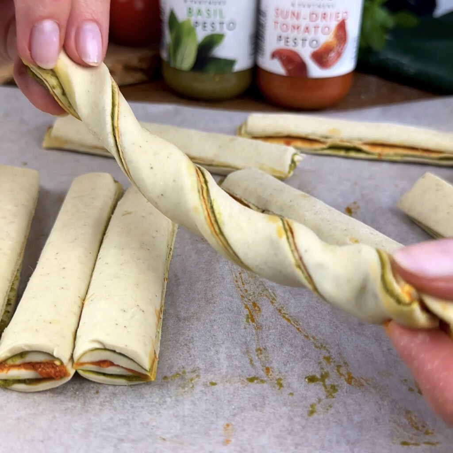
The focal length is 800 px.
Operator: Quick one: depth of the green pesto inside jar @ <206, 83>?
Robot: 50 cm
